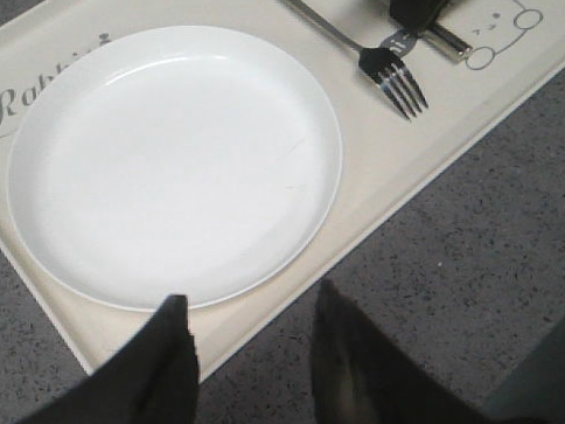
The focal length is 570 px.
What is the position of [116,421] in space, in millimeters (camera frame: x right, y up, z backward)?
(-21, -26, -72)

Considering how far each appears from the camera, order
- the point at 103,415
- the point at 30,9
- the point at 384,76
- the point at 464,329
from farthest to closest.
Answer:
the point at 30,9 → the point at 384,76 → the point at 464,329 → the point at 103,415

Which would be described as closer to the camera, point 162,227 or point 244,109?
point 162,227

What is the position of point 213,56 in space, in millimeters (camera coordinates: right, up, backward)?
(-44, 98, -359)

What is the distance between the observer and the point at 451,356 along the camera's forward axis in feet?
0.919

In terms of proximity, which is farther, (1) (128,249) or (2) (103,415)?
(1) (128,249)

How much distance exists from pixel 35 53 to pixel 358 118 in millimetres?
219

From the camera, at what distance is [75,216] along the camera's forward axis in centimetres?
31.7

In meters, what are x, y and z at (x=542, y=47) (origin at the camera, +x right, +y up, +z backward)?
(0.161, 0.102, -0.364)

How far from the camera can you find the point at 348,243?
30.3 centimetres

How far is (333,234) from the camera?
12.16 inches

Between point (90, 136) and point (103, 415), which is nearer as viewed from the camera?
point (103, 415)

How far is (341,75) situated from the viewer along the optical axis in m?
0.359

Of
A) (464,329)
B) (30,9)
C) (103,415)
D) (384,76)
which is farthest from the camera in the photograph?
(30,9)

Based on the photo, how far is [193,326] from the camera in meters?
0.285

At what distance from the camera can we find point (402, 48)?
14.50 inches

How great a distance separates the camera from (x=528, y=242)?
307mm

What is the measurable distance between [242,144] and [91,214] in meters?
0.095

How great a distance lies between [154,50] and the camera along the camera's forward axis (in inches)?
14.17

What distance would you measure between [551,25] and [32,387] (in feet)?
1.212

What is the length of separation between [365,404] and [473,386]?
0.208m

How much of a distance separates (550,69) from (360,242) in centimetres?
16.5

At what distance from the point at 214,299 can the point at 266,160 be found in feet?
0.295
